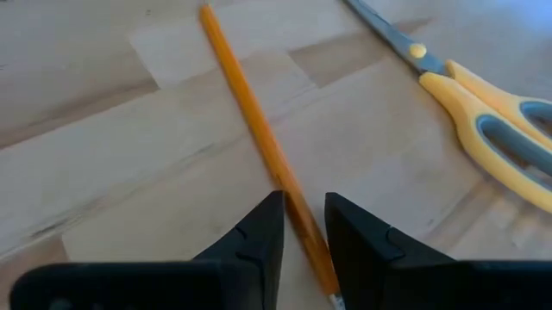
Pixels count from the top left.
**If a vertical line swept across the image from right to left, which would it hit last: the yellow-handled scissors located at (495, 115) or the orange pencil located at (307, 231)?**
The orange pencil

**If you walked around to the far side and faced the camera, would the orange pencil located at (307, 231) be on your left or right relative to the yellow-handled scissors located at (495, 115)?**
Right

